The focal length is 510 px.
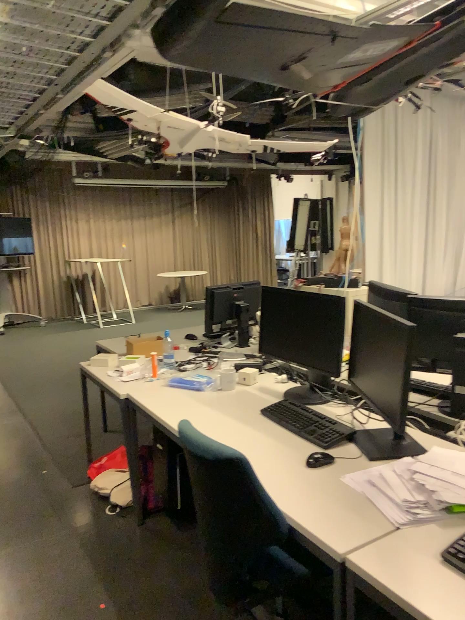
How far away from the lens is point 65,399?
470cm

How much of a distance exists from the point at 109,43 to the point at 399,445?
1.67 m

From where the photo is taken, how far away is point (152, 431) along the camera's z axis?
2557 mm

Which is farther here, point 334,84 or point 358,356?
point 358,356

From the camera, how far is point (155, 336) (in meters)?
3.61

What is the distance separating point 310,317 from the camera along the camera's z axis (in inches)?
93.7

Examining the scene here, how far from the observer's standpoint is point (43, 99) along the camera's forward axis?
7.43 feet

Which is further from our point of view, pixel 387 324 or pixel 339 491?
pixel 387 324

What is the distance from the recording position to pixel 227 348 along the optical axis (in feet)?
11.5

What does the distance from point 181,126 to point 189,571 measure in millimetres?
2291

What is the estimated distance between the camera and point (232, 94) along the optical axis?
151 inches

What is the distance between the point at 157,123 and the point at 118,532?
222 centimetres

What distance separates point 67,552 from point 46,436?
5.31 feet

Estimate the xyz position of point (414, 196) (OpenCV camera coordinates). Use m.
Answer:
(1.67, -0.98, 4.72)

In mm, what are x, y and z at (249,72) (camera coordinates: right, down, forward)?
(37, -481, 1073)

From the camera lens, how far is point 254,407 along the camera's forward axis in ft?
7.81

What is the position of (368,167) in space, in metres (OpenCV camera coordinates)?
(1.20, -1.20, 4.52)

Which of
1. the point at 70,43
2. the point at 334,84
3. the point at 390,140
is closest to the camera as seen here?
the point at 334,84

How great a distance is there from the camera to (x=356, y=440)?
1.93 metres

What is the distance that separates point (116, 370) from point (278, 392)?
1.03m

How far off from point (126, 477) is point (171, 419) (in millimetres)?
927

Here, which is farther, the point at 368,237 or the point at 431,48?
the point at 368,237

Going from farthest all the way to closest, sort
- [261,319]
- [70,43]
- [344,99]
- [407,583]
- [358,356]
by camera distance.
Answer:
[261,319], [358,356], [344,99], [70,43], [407,583]
